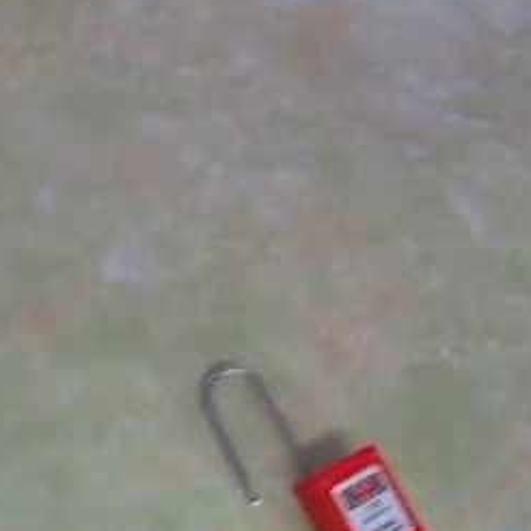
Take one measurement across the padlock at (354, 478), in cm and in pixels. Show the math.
Real size: about 4.3 cm
Edges: (311, 525), (379, 452)
Size in pixels = sqrt((379 - 311)^2 + (525 - 452)^2) = 100 px
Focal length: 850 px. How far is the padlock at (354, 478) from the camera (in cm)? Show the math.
Depth = focal length * real size / size in pixels = 850 * 4.3 / 100 = 36.5 cm
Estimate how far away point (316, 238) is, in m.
0.45
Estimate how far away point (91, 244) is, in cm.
39.5
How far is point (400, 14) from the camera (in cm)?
58.1
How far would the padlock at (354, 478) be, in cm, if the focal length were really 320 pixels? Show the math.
Depth = focal length * real size / size in pixels = 320 * 4.3 / 100 = 13.8 cm
